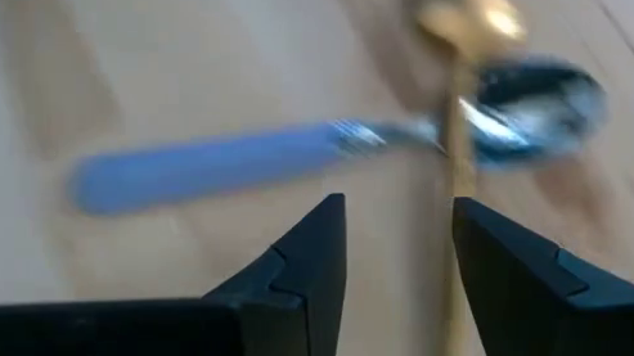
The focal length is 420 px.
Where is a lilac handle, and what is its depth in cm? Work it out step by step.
Location: (122, 183)
Edge pixels: (71, 189), (338, 149)
Apparent size = sqrt((338 - 71)^2 + (189 - 149)^2) = 270 px
True size: about 8.9 cm
Depth = focal length * true size / apparent size = 420 * 8.9 / 270 = 13.8 cm
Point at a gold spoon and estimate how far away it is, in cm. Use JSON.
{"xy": [464, 12], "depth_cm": 13.8}
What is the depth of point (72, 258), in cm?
13.3
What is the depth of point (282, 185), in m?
0.138
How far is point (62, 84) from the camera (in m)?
0.143
